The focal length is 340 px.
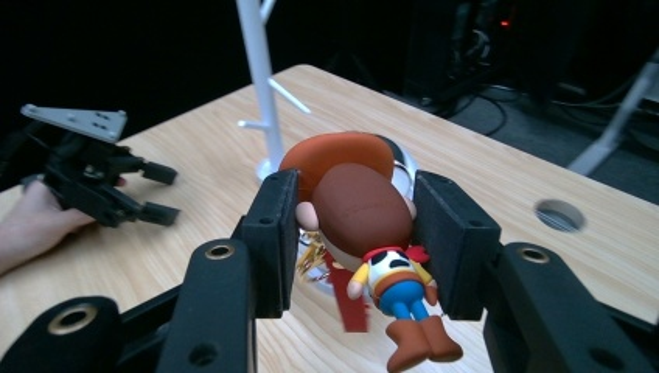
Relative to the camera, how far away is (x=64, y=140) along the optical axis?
32.9cm

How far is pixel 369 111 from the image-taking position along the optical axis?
0.559 metres

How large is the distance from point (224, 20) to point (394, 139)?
28.77 inches

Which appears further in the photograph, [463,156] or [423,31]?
[423,31]

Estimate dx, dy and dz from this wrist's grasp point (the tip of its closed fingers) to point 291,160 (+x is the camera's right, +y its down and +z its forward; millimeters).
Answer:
(-21, -15, 1)

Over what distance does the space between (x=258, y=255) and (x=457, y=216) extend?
0.153 ft

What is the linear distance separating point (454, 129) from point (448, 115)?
1244mm

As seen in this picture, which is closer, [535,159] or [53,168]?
[53,168]

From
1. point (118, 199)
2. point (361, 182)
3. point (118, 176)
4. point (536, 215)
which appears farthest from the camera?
point (118, 176)

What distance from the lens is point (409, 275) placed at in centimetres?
8.0

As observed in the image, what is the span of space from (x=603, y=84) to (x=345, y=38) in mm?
1248

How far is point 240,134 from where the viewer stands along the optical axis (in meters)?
0.535

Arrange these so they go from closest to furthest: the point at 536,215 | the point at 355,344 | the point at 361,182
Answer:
1. the point at 361,182
2. the point at 355,344
3. the point at 536,215

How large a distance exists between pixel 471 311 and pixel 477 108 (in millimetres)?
1811

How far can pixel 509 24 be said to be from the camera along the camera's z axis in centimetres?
162.4

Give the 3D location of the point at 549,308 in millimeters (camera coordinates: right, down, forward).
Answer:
(36, 20, 54)

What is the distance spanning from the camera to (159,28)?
832 mm

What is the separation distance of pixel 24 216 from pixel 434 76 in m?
1.516

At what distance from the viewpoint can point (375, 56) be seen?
1561 mm

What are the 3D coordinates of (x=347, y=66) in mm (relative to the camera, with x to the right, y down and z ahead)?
(85, -553, 1552)

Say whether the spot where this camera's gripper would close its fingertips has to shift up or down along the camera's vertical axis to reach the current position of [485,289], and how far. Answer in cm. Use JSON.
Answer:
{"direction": "down", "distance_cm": 1.7}

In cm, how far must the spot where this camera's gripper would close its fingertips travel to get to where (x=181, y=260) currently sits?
31.1

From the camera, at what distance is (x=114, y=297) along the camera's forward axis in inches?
13.18

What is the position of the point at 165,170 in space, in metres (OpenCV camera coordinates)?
(-0.214, -0.021, 0.441)

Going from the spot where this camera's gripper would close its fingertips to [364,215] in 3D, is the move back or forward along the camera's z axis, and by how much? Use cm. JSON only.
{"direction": "back", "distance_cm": 1.8}

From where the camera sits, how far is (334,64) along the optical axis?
1532 mm
